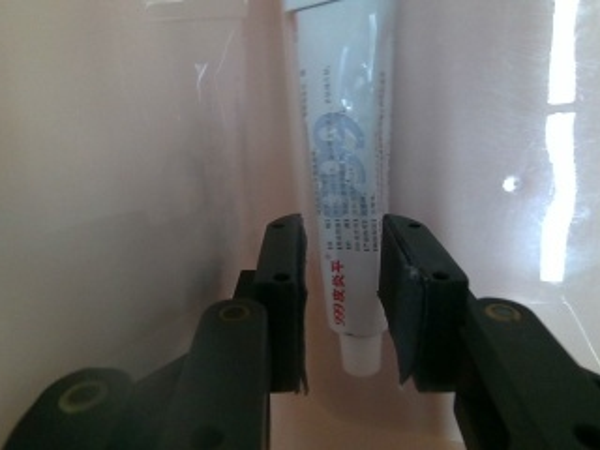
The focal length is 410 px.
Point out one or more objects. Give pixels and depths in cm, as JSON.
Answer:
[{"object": "tube", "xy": [351, 188], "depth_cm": 9.7}]

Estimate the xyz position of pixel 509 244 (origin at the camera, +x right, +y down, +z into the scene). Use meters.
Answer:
(0.067, 0.006, 0.129)

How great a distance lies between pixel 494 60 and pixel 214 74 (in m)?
0.088

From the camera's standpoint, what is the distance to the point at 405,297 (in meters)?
0.083

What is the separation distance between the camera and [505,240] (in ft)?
0.423

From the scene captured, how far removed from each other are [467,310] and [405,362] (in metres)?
0.018

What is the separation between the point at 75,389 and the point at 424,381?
0.200 feet

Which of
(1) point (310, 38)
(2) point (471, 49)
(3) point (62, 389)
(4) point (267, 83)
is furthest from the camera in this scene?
(4) point (267, 83)

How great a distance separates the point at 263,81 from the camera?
0.135m

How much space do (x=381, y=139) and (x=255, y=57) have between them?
0.062 meters

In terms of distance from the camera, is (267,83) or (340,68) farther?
(267,83)

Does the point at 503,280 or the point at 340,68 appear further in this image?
the point at 503,280

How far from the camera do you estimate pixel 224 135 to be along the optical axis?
14.7 cm

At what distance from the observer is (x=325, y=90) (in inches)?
3.62

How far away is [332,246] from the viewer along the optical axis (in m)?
0.107

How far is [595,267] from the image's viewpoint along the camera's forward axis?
123mm

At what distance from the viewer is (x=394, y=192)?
13.4 cm

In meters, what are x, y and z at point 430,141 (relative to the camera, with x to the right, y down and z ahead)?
(0.041, -0.026, 0.126)
